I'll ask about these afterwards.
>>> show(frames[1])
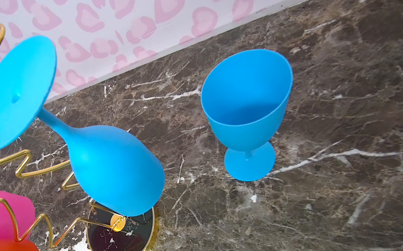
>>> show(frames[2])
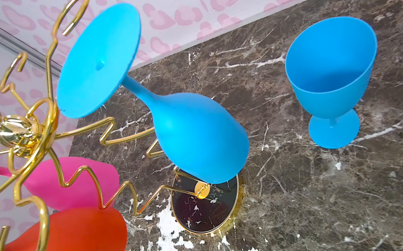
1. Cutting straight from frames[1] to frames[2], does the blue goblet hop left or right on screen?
right
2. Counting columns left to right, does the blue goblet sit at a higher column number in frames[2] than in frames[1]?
yes
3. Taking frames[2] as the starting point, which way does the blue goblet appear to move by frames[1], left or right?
left
